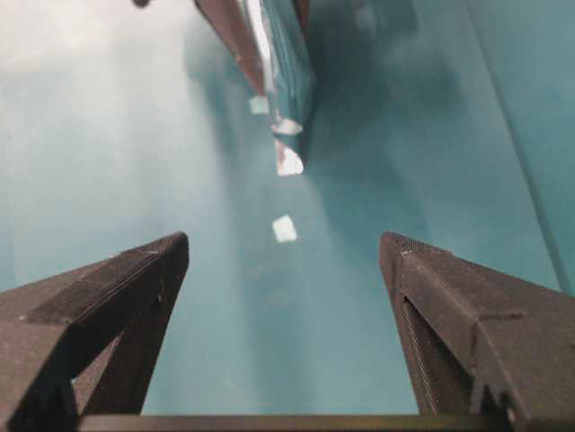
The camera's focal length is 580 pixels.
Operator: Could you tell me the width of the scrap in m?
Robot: about 0.014m
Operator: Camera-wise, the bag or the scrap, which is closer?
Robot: the bag
